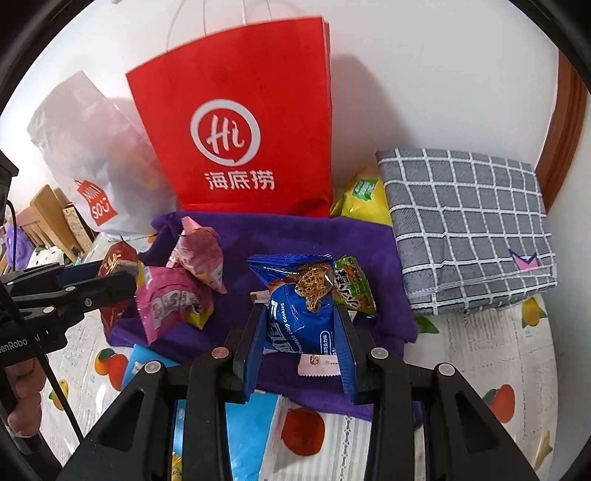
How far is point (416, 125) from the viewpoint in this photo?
0.29 m

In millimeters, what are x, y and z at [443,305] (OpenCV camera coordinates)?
(155, 58, 207)

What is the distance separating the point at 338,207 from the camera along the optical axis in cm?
30.3

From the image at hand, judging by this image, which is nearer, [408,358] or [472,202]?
[408,358]

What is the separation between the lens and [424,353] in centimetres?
20.3

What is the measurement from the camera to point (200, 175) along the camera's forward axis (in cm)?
26.6

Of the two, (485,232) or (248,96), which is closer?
(248,96)

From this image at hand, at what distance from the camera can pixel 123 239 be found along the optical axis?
0.35 m

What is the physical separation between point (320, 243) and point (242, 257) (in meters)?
0.11

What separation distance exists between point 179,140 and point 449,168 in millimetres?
366

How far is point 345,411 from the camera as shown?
168 millimetres

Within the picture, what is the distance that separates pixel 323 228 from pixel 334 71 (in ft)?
0.76

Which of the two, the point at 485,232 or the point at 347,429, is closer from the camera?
the point at 347,429

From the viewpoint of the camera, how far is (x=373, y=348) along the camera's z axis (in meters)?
0.08

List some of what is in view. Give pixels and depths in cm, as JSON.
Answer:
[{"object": "towel", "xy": [280, 236], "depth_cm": 30.9}, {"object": "blue chocolate chip cookie packet", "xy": [299, 318], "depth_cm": 11.0}, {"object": "yellow packet", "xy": [364, 199], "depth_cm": 28.9}, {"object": "folded grey checked cloth", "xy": [469, 218], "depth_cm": 25.2}]

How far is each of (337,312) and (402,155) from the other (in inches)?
10.62

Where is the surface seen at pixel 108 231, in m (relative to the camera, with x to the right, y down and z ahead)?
(-0.366, -0.039, 0.316)

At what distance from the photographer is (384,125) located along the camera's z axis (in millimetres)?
299
